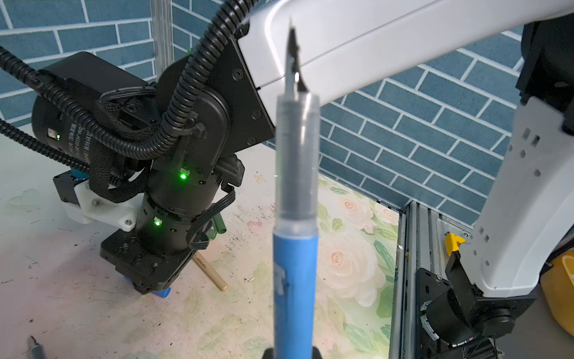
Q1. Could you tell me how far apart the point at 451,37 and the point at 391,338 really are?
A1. 36.1 centimeters

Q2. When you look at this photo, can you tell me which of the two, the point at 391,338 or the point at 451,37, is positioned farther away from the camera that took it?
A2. the point at 391,338

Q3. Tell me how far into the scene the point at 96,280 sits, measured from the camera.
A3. 29.8 centimeters

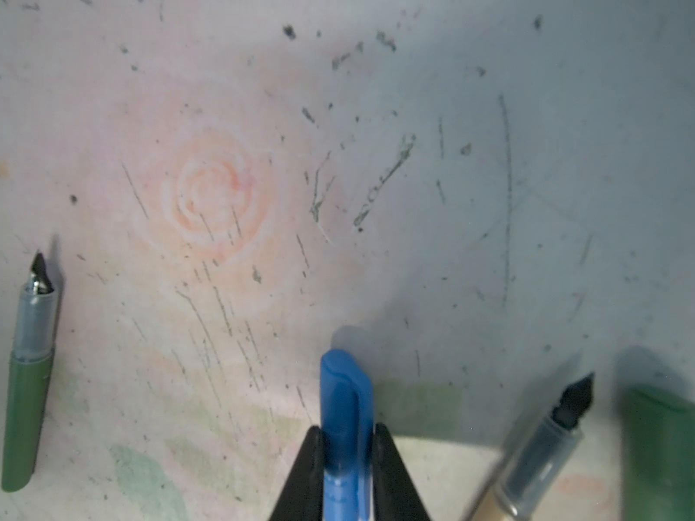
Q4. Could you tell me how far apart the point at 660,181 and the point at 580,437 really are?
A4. 6.4 centimeters

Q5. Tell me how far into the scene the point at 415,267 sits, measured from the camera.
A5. 8.7 centimeters

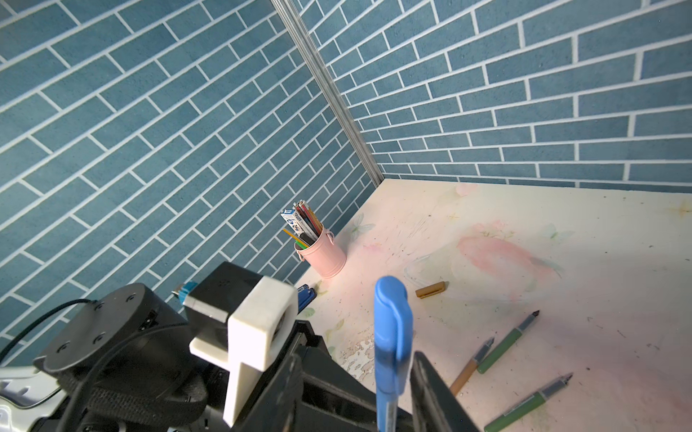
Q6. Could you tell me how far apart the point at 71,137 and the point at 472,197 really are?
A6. 83.5 centimeters

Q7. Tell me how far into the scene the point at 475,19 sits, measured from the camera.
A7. 39.9 centimeters

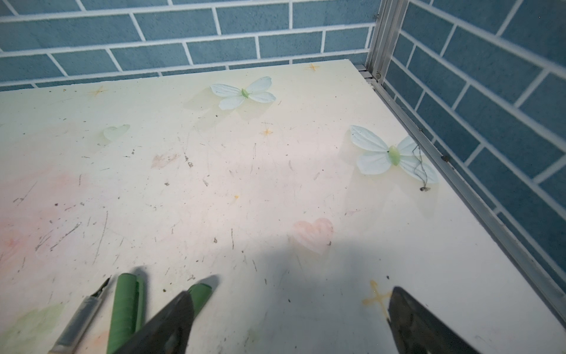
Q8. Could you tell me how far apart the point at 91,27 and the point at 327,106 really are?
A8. 39.2 centimeters

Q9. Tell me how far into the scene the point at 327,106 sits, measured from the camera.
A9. 30.7 centimeters

